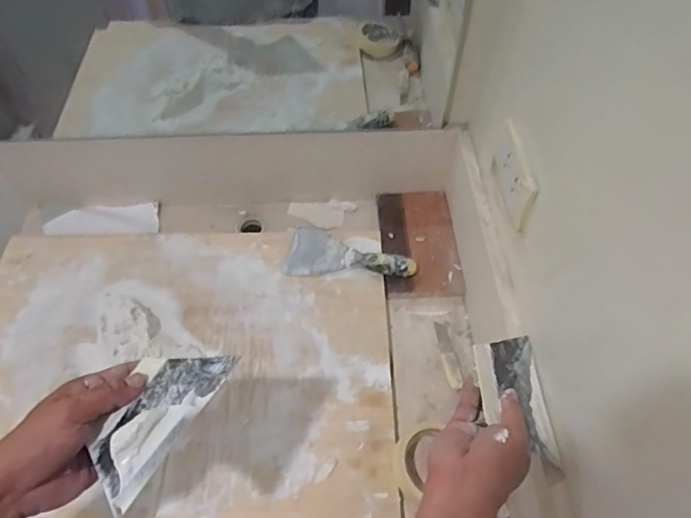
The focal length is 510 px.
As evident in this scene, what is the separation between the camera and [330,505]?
606 mm

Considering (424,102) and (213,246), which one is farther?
(424,102)

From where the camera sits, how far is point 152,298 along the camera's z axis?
0.751 m

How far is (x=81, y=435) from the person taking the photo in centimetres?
39.8

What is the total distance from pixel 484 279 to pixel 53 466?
0.587 m

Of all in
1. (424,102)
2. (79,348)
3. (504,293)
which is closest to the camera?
(504,293)

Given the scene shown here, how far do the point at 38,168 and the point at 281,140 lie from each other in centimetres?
39.4

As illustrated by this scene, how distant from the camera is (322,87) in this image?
1.028 metres

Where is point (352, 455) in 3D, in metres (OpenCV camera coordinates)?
(0.009, 0.246, 0.635)

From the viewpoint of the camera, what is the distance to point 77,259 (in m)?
0.806

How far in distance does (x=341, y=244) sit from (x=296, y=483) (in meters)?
0.352

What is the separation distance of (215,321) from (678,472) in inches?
22.55

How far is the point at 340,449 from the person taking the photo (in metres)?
0.639

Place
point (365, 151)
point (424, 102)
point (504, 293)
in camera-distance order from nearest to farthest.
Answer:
point (504, 293) < point (365, 151) < point (424, 102)

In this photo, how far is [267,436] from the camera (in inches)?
25.58

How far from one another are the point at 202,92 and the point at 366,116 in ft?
1.057

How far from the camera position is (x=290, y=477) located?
621 millimetres

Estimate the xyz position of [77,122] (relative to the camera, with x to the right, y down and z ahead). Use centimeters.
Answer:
(-55.5, -28.3, 105.6)

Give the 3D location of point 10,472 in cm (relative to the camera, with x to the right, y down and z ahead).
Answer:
(-24.9, 15.9, 37.8)

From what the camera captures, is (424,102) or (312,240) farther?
(424,102)

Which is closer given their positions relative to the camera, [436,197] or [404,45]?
[436,197]

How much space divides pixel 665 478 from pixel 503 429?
0.430 ft

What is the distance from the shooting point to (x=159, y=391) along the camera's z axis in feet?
1.426
